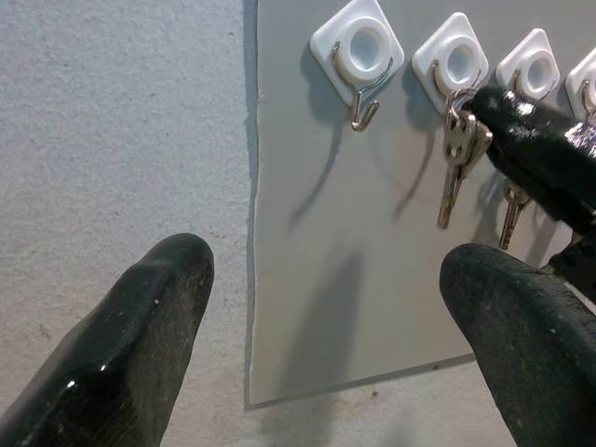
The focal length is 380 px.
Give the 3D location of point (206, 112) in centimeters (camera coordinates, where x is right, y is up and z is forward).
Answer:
(-4.6, 5.2, 17.9)

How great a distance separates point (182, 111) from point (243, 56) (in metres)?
0.04

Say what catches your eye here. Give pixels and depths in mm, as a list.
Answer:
- small silver metal keys [455,158]: 190 mm

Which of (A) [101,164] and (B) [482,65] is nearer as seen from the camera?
(A) [101,164]

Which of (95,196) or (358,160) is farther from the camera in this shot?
(358,160)

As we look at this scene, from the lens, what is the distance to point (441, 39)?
20.5 centimetres

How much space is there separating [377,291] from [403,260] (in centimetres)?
2.6

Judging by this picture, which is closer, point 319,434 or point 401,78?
point 401,78

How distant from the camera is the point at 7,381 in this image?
0.18m

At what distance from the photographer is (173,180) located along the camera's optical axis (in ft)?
0.60

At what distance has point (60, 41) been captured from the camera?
153mm

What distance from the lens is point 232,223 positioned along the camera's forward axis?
19.7cm

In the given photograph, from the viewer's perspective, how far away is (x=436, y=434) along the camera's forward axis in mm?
304

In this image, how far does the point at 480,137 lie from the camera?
0.559 feet

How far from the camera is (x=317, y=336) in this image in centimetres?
23.4

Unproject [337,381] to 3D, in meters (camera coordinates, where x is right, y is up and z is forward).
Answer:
(0.022, -0.105, 0.251)

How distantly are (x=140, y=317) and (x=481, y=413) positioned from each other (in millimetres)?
342
